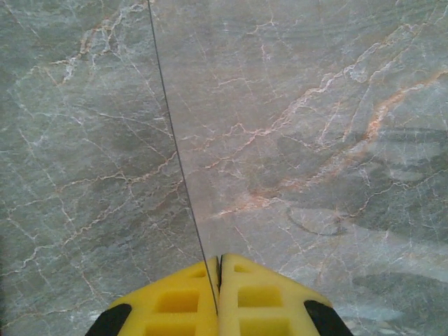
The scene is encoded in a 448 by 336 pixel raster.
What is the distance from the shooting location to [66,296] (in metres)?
0.117

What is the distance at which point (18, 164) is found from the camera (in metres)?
0.105

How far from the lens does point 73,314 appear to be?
0.120 meters

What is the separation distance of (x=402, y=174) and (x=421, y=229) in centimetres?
3.8

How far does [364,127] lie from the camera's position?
13.9cm

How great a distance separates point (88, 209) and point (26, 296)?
0.148 ft

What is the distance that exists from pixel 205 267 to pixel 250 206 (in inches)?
2.12

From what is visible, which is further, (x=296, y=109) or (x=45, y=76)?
(x=296, y=109)

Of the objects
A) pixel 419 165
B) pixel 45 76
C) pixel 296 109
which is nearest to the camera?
pixel 45 76

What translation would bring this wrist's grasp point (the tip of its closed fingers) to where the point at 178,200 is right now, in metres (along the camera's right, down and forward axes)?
(-0.020, -0.021, 0.029)

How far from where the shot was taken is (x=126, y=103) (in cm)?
11.1

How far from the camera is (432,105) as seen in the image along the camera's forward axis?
0.147 metres

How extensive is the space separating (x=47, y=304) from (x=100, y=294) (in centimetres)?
2.1

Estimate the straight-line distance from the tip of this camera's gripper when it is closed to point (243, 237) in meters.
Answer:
0.041

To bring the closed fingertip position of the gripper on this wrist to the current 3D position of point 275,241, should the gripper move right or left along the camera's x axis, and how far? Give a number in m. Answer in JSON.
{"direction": "right", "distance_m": 0.026}

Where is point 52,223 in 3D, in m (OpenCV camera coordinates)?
(-0.068, 0.022, 0.111)

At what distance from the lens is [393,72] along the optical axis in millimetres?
138

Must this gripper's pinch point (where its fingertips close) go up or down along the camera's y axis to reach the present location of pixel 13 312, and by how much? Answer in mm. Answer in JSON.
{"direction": "down", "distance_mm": 25}

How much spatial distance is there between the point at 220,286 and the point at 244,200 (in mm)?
63

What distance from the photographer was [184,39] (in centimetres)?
11.2

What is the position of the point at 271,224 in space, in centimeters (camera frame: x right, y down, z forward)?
(2.5, 2.7, 13.6)

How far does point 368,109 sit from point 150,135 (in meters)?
0.108

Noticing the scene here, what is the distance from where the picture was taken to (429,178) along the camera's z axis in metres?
0.155

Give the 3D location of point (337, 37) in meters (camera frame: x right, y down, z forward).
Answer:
(0.055, -0.061, 0.128)

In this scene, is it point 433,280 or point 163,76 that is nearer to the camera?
point 163,76

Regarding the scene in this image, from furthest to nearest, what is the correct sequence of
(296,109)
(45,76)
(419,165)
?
(419,165) → (296,109) → (45,76)

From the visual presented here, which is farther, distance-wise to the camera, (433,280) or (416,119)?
(433,280)
